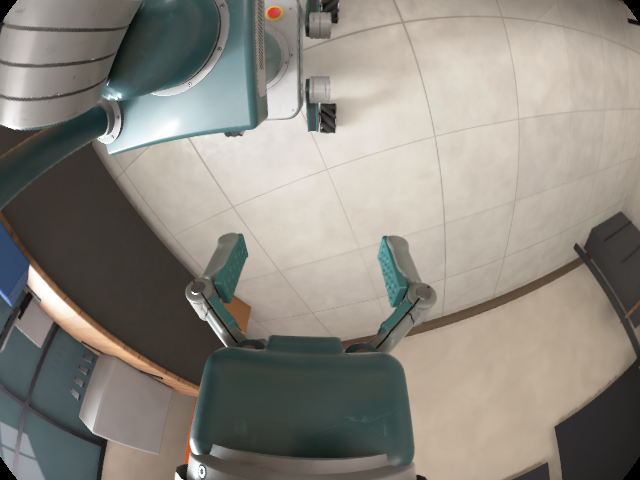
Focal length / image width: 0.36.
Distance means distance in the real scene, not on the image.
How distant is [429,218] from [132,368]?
90.62 inches

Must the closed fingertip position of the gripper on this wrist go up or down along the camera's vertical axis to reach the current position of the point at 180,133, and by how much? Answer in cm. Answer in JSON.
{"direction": "up", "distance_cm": 15.0}

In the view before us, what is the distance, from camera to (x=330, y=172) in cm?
117.9

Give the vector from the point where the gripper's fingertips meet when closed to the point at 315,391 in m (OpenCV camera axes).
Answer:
(0.003, 0.034, -0.073)

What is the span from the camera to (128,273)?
3.593ft

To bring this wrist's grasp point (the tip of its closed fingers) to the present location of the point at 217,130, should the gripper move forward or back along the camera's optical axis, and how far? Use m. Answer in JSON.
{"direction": "forward", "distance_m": 0.144}

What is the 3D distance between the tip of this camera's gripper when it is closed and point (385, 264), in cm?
3.8

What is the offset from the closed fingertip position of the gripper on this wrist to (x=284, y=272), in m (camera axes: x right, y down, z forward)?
(-0.256, 0.236, 1.561)

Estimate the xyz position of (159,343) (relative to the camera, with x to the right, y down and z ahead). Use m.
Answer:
(-1.037, 0.669, 1.151)

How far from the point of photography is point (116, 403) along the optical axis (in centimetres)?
84.2

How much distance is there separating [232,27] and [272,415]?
32.9cm

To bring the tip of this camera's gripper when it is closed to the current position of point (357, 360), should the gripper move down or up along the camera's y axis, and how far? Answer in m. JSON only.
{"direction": "down", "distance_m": 0.029}

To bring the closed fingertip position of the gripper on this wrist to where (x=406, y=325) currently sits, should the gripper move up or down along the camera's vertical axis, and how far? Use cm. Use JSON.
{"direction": "down", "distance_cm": 2.9}

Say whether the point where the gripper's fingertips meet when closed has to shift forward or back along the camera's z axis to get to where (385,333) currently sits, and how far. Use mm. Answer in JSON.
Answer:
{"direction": "back", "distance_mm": 44}

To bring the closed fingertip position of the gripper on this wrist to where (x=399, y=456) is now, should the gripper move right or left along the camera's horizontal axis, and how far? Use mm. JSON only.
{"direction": "right", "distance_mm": 22}

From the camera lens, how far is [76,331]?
0.918 m

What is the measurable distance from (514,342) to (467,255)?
1156 mm

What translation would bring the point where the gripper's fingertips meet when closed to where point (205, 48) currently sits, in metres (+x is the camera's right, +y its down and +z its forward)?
(-0.121, -0.211, 0.051)

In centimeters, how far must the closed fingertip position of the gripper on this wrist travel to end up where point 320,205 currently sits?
120.7

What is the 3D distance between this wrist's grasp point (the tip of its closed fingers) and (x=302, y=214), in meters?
1.245
